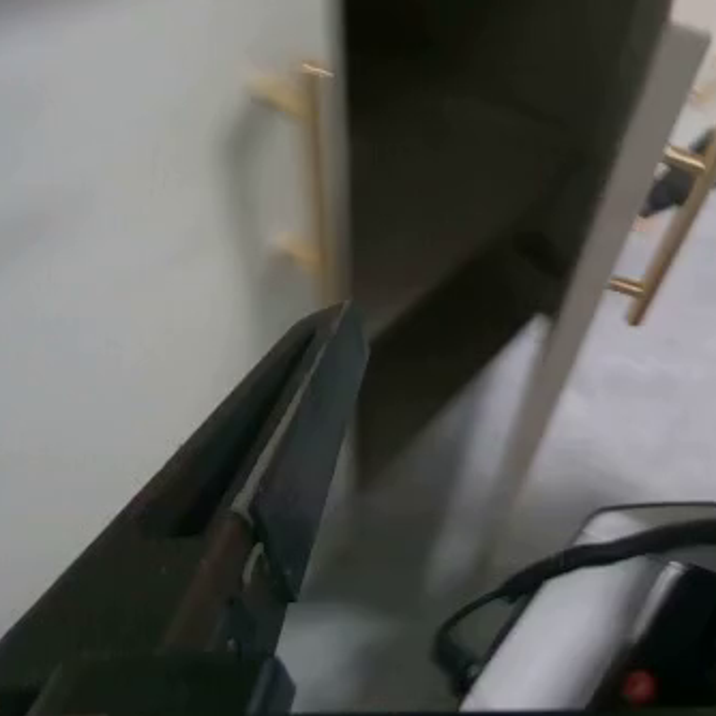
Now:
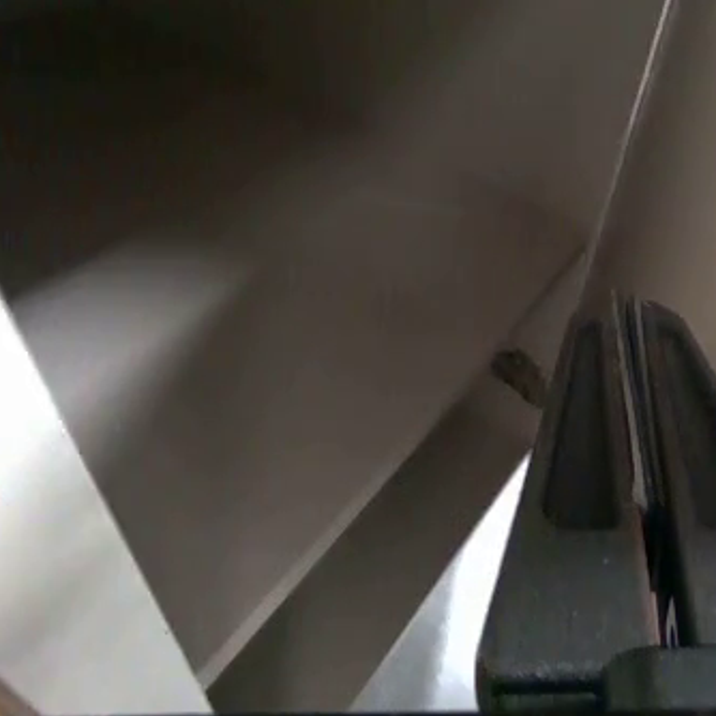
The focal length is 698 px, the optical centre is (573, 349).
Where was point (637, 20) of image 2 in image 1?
out of view
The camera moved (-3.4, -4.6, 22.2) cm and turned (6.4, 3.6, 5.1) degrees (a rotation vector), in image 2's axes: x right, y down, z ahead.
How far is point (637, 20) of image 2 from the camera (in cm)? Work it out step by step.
In image 1: out of view, so can't triangulate
Depth ≈ 40.8 cm
